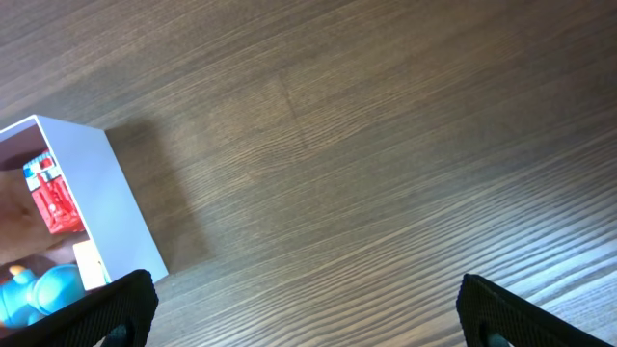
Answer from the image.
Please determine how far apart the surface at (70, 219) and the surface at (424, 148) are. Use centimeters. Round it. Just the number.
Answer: 38
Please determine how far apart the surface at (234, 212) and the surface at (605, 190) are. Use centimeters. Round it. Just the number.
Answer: 42
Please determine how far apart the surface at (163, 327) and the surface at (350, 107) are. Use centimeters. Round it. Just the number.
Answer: 34
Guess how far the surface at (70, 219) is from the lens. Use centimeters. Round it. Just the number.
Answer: 30
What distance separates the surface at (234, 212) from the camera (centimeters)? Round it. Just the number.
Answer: 36
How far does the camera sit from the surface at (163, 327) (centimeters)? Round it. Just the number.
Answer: 36
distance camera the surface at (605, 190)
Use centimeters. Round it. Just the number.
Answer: 34
